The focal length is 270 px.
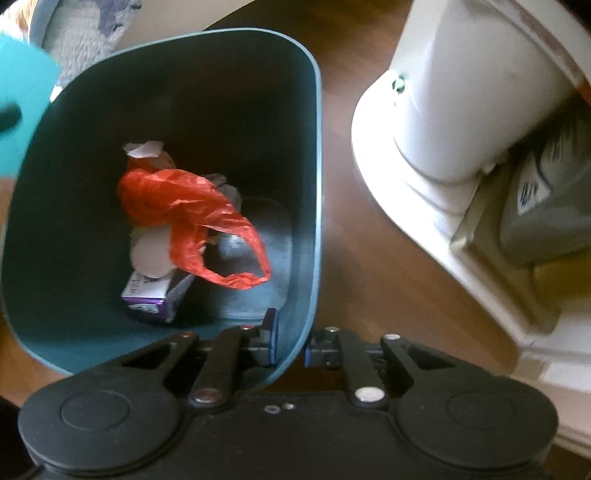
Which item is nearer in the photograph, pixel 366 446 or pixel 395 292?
pixel 366 446

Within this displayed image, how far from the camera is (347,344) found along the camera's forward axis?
0.088m

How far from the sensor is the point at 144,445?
0.036 m

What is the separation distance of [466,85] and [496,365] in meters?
0.436

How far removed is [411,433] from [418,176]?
0.386 metres

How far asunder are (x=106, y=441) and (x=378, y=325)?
1.236 ft

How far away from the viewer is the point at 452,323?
1.208 ft

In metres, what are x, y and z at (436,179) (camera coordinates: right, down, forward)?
(0.209, -0.110, 0.352)

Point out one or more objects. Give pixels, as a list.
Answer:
- red plastic bag [188, 218]
- bin [310, 229]
- purple carton [151, 295]

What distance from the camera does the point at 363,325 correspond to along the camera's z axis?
37.1 centimetres

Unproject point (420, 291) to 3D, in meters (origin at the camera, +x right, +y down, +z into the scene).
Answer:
(0.190, 0.055, 0.377)

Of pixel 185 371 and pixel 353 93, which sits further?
pixel 353 93

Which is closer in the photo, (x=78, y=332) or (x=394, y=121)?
(x=78, y=332)

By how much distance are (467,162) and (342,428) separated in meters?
0.379

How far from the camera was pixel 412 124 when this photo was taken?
30.0 centimetres

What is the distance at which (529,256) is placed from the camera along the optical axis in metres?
0.292

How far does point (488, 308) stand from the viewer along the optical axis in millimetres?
366

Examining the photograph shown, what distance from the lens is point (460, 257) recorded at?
1.180 ft
